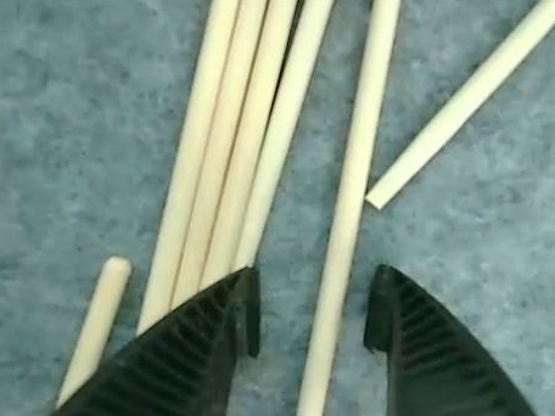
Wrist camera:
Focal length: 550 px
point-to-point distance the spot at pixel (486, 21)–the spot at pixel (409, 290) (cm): 5.9
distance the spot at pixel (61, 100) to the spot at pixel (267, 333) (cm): 6.6
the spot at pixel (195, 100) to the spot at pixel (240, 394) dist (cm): 6.5
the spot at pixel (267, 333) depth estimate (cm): 12.2
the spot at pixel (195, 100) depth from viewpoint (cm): 11.5
